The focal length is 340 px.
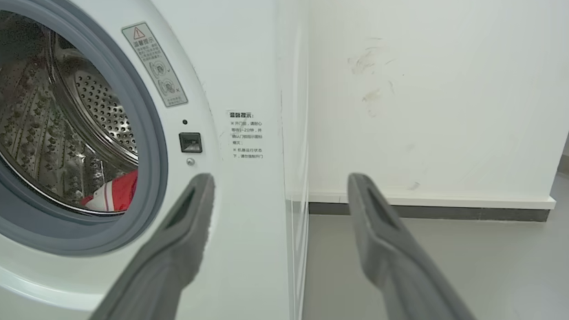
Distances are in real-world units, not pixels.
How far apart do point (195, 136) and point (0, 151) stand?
380 millimetres

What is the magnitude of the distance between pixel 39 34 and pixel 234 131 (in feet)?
1.981

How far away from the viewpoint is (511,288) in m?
0.770

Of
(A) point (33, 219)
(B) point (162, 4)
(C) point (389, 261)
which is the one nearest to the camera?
(C) point (389, 261)

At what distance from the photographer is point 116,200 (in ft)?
1.839

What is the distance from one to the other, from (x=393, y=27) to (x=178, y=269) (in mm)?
860

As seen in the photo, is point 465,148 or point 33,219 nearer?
point 33,219

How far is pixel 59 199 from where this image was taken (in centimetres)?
53.6

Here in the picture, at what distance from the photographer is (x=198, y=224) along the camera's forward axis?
91 mm

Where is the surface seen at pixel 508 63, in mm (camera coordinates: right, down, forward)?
(530, -229, 807)

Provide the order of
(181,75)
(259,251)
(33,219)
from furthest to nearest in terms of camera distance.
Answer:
(33,219) → (259,251) → (181,75)

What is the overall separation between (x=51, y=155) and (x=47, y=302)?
1.180 ft

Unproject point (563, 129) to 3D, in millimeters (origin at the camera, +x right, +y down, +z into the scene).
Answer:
(701, -76, 847)

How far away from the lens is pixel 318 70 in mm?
874

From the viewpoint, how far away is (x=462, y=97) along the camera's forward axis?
2.810 feet

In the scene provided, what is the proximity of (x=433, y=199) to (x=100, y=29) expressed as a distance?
0.927 m

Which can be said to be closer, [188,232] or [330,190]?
[188,232]

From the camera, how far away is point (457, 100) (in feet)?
2.824

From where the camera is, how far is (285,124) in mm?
325

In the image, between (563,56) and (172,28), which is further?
(563,56)

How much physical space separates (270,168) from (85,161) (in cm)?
60.3

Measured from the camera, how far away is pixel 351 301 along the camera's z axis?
2.476 ft

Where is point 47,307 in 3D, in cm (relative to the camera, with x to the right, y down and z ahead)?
(-35.2, 21.8, 47.7)
